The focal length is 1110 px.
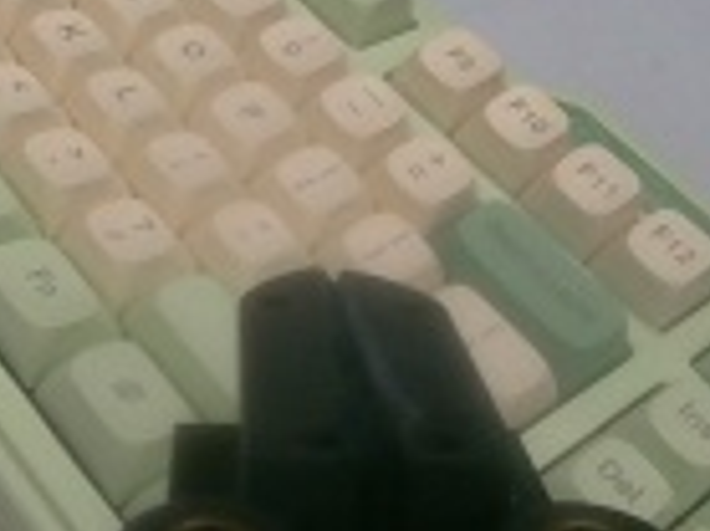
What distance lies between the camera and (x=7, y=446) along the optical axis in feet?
0.515

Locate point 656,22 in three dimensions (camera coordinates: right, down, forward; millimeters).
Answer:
(89, -72, 348)

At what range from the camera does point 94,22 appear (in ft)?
0.700

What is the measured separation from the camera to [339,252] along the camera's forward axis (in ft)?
0.639

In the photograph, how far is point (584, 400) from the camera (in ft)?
0.630

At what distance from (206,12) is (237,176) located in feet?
0.139

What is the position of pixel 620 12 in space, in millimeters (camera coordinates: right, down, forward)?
(78, -75, 347)

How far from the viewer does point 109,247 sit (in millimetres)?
176

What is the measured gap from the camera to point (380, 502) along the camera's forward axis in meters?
0.082

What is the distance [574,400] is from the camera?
19.1cm

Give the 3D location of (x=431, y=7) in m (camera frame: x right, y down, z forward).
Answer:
(0.016, -0.056, 0.252)

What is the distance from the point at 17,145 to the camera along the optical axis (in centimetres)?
19.0

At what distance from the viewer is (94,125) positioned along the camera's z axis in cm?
19.9
